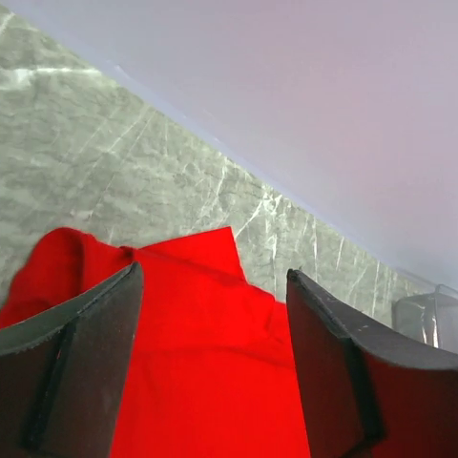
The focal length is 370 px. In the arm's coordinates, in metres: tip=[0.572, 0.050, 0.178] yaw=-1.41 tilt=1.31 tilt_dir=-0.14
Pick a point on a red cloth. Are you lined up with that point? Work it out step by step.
Red cloth: pixel (212, 386)
Spot straight below the gripper: (49, 300)
Offset right in the picture ≈ 0.158 m
Offset up in the picture ≈ -0.064 m
Picture right, in the arm's axes = (cos(yaw), sin(yaw)) = (cos(-1.41), sin(-1.41)) = (0.160, -0.987)
Picture up, in the arm's axes = (-sin(yaw), cos(yaw)) = (0.987, 0.160)
Move = offset right * picture right + offset up * picture up = 0.158 * (0.160, -0.987) + (-0.064) * (0.987, 0.160) = (-0.038, -0.166) m
New position = tip + move = (0.572, 0.050) + (-0.038, -0.166) = (0.534, -0.116) m
Length of the move = sqrt((-0.038)^2 + (-0.166)^2) = 0.170 m
Lined up (within 0.02 m)? 0.170 >= 0.02, so no
